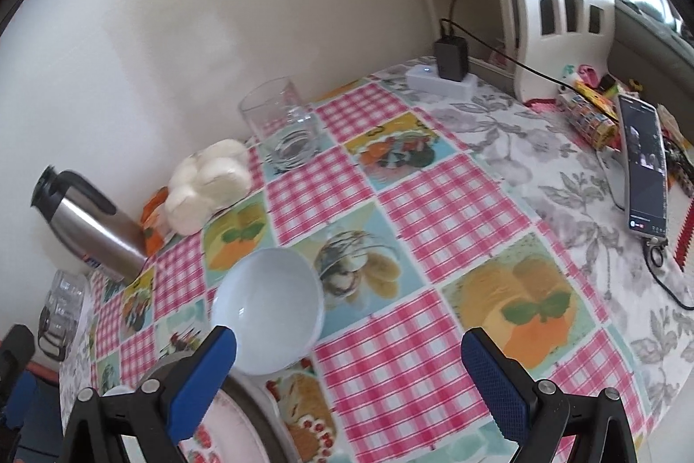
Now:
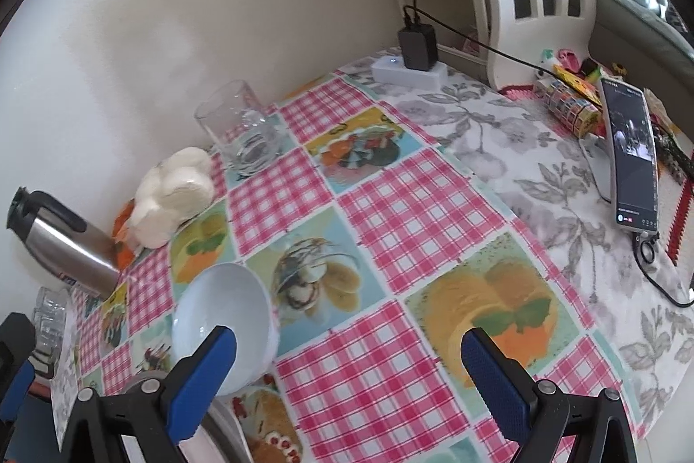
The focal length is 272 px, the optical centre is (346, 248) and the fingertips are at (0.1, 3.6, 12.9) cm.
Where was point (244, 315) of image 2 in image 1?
[287, 299]
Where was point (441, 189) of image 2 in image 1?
[473, 191]
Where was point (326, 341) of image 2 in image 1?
[366, 326]
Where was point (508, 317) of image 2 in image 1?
[533, 308]
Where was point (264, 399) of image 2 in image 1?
[300, 382]
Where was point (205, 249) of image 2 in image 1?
[243, 237]
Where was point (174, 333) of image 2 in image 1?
[210, 315]
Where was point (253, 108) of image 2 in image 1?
[296, 105]
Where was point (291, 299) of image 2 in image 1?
[332, 286]
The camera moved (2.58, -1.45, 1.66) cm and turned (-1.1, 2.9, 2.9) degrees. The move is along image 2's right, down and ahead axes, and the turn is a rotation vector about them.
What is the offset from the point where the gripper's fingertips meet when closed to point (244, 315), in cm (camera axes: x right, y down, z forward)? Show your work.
Same point in image 1: (287, 299)
Lens distortion: too large to triangulate
Estimated depth: about 21.9 cm
Right of the camera: about -8.8 cm
Down from the camera: about 5.8 cm
Offset = (right, down, depth) - fingertips = (-8.8, 5.8, 21.9) - (0.1, 3.6, 12.9) = (-8.9, 2.2, 9.0) cm
Between the fingers? no
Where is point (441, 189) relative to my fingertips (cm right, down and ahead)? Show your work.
Same point in image 1: (473, 191)
Lens distortion: too large to triangulate
Estimated depth: about 24.9 cm
Right of the camera: about 9.3 cm
Down from the camera: about -5.7 cm
Offset = (right, down, depth) - fingertips = (9.3, -5.7, 24.9) - (0.1, 3.6, 12.9) = (9.2, -9.3, 12.0) cm
Between the fingers? no
